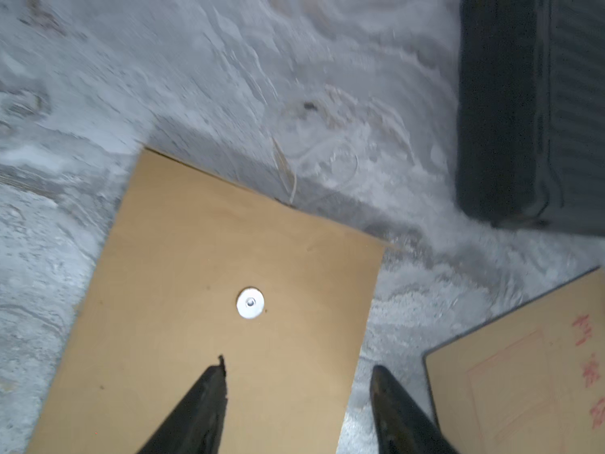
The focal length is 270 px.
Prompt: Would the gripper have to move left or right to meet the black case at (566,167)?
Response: Right.

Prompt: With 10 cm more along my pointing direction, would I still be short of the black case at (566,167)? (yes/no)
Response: Yes.

